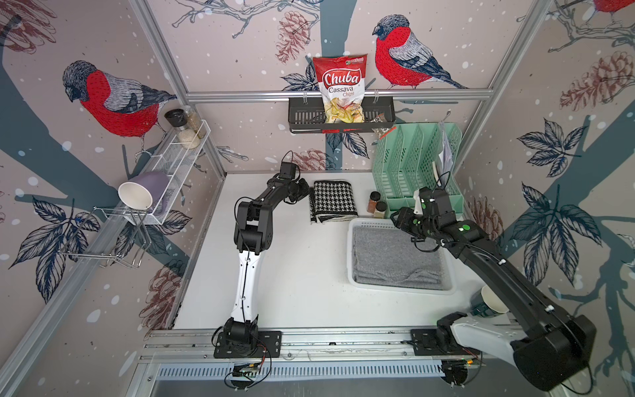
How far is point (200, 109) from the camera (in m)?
1.014
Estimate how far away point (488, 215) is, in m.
1.012
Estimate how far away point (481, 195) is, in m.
1.054
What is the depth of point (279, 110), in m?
1.027
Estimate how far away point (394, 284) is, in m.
0.792
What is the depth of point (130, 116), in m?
0.721
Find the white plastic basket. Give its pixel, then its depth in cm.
(351, 273), 80.5 cm
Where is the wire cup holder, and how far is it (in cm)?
(120, 236), 68.0 cm
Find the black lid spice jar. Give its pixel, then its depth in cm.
(189, 139), 84.5 cm
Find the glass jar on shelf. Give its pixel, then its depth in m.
(193, 119), 0.862 m
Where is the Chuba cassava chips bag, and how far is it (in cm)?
(343, 100), 86.6 cm
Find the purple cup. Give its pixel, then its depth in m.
(142, 192), 0.619 m
